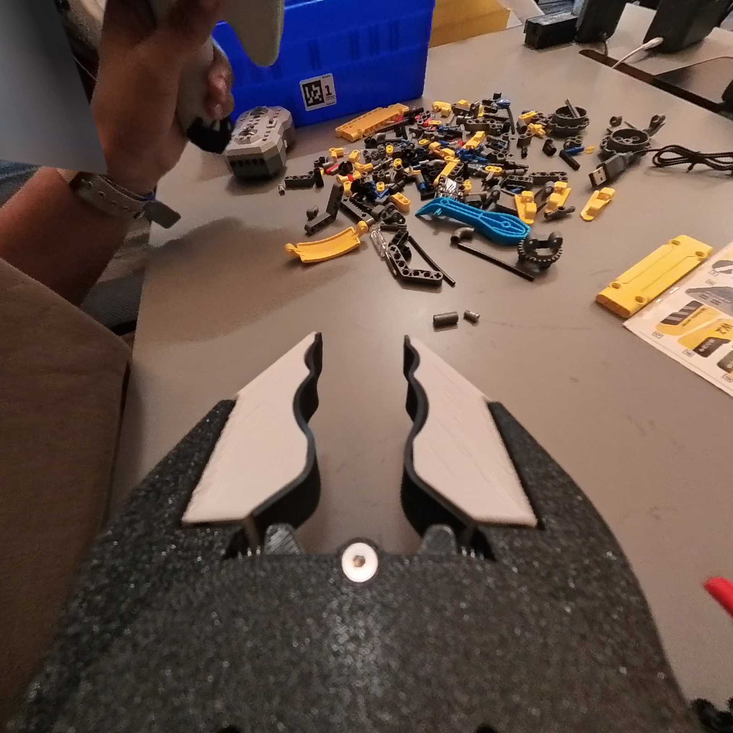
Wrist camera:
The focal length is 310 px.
Q1. Could you tell me how far apart pixel (591, 28) and the yellow panel at (654, 273) really are?
Options: 90.7cm | 47.3cm
A1. 47.3cm

Q2. What is the distance between the camera and the black gear at (540, 247)?
Options: 22.8cm | 44.2cm
A2. 22.8cm

Q3. Which of the yellow panel at (654, 273) or the grey battery box at (262, 140) is the shorter distance from the camera?
Options: the yellow panel | the grey battery box
A3. the yellow panel

Q4. State how much farther from the camera pixel (258, 196) is than pixel (281, 700).
Options: 122.3cm | 29.0cm | 59.5cm | 14.1cm
A4. 29.0cm

